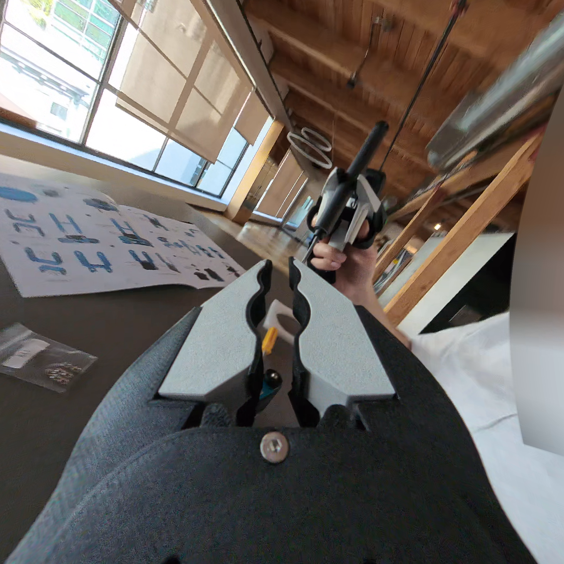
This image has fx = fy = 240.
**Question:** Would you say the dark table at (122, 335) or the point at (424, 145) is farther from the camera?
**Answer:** The point at (424, 145)

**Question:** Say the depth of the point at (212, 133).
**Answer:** Approx. 462.9 centimeters

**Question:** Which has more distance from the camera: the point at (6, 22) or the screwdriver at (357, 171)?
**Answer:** The point at (6, 22)

